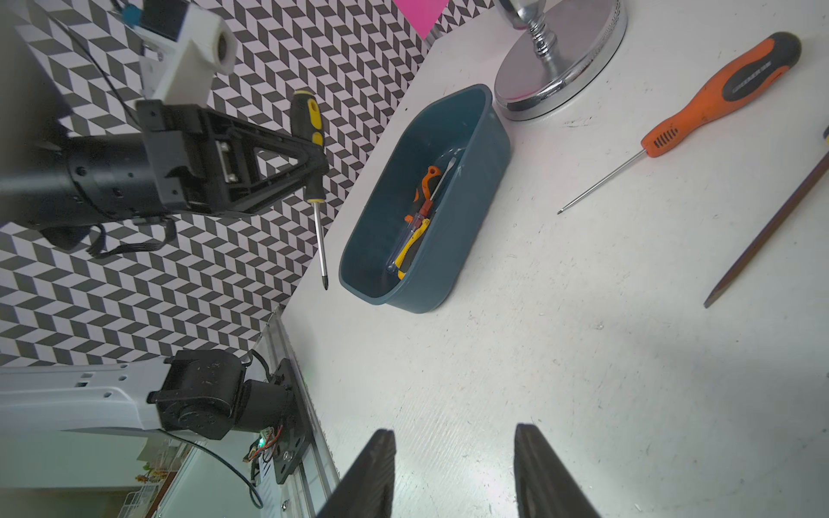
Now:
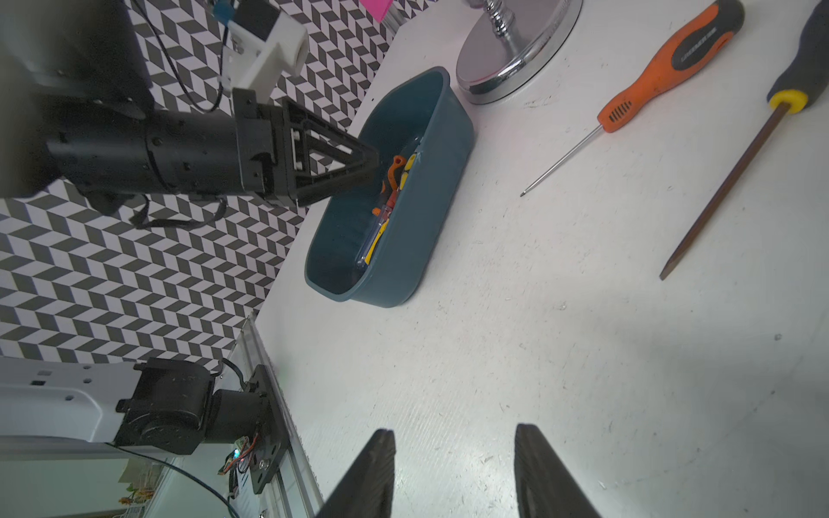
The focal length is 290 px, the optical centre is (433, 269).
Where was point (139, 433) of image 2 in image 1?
[177, 417]
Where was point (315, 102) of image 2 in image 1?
[350, 110]
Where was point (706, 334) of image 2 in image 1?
[752, 365]
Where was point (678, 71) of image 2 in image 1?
[728, 101]
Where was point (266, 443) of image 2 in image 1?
[290, 435]
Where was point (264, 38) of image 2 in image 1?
moved
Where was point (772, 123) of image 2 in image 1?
[827, 162]
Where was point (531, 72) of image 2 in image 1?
[571, 92]
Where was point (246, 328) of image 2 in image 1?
[271, 322]
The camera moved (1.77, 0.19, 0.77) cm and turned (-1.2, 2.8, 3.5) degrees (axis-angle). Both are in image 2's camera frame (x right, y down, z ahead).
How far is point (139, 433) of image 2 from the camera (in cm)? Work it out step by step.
Match in image 1: (177, 417)
Lens distortion: small, but non-square pixels can throw off triangulation
Depth by eye ≈ 29.4 cm
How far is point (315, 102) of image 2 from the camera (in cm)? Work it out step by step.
Match in image 1: (350, 110)
Lens distortion: small, but non-square pixels can throw off triangulation
Depth by eye ≈ 58.7 cm
